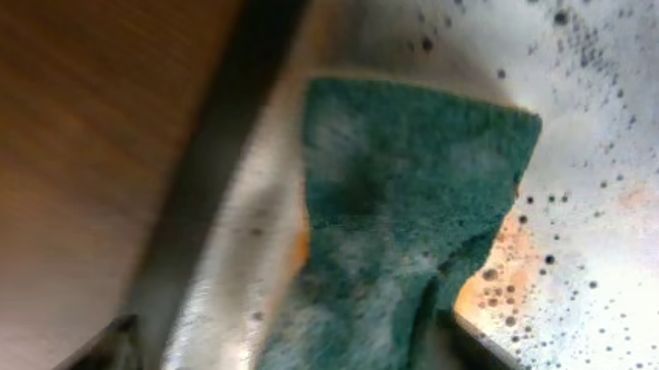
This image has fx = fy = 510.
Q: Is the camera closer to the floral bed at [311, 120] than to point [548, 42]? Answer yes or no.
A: can't see any floral bed
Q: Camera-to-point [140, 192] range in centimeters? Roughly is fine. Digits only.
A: 16
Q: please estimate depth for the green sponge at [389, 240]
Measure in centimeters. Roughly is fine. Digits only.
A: 12
